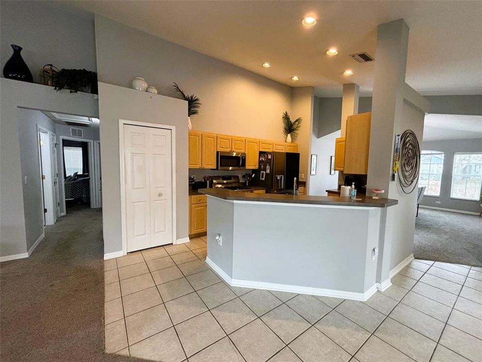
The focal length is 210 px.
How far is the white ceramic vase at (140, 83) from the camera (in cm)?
335.2
